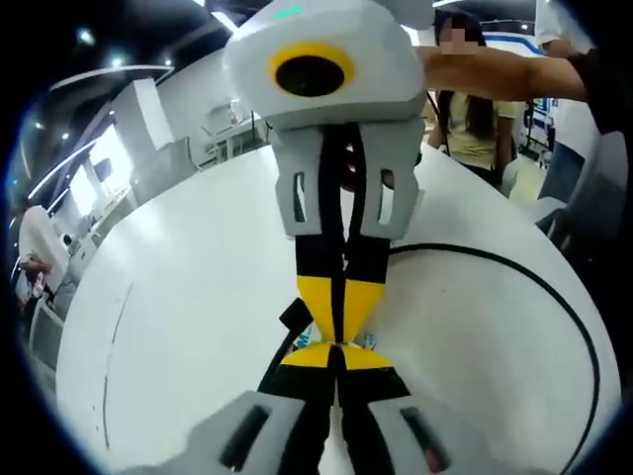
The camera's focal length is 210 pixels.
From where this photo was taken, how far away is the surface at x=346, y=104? Approximately 2.7 in
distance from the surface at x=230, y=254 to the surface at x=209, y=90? Approximately 175.1 in
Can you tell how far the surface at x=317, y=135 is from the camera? Approximately 3.7 in
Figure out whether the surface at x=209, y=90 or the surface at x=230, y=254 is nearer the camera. The surface at x=230, y=254
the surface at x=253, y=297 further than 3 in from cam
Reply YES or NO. YES
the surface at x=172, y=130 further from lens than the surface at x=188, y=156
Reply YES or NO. YES
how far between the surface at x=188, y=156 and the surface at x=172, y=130 Approximately 91.8 in
